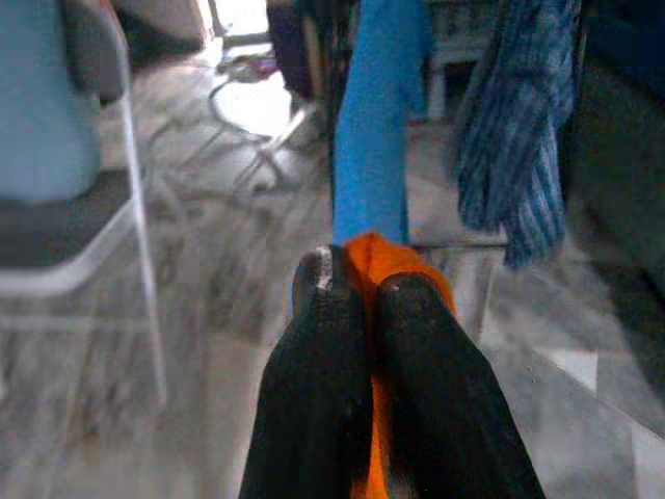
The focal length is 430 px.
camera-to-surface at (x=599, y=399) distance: 33.5 inches.
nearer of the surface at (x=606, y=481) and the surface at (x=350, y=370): The surface at (x=350, y=370).
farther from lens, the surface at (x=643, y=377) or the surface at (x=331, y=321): The surface at (x=643, y=377).
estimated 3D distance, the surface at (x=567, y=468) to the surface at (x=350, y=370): 35.6 inches.
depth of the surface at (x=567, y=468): 30.2 inches.
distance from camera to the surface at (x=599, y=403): 33.3 inches.
